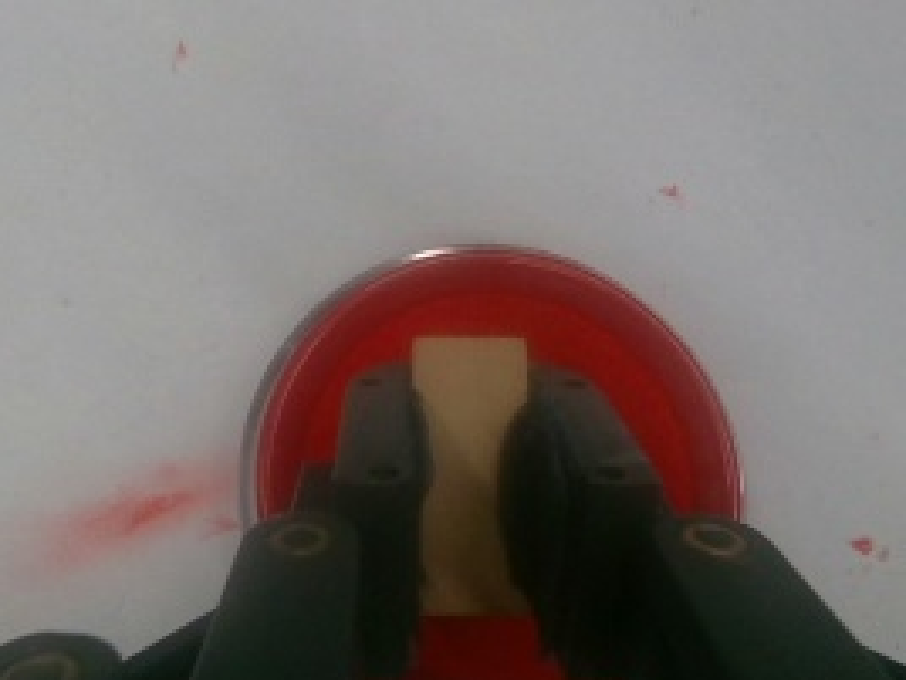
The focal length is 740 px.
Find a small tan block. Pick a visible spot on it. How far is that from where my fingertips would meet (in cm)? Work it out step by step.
Where the fingertips would meet: pixel (462, 448), depth ≈ 11.2 cm
Small tan block: pixel (468, 383), depth ≈ 9.6 cm
Ahead = object depth − fingertip depth = 9.6 − 11.2 = -1.6 cm
Right of the fingertips ≈ -0.1 cm
Down from the fingertips ≈ -0.9 cm
Total distance = √(ahead² + right² + down²) = √((-1.6)² + (-0.1)² + (-0.9)²) = 1.8 cm
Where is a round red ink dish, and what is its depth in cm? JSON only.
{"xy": [654, 363], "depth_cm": 12.2}
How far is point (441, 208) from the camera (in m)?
0.14
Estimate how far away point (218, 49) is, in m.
0.15
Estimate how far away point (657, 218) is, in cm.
14.5
